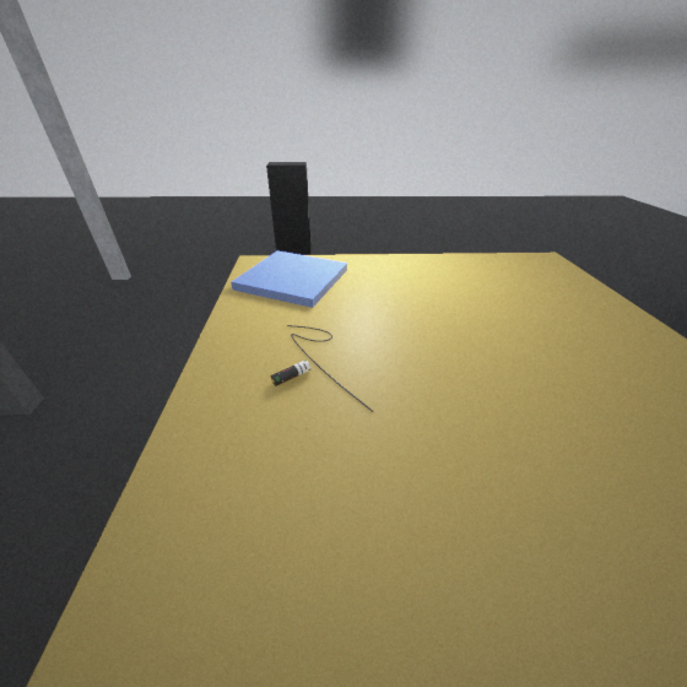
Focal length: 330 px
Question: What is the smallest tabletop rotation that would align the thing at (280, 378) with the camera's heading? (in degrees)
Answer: 53

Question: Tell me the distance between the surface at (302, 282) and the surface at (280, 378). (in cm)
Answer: 34.6

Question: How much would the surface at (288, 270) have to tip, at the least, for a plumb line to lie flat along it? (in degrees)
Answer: 90

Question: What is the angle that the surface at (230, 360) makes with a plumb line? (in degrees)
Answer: 90

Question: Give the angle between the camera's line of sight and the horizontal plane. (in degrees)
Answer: 37

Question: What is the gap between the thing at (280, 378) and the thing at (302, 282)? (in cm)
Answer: 21.2

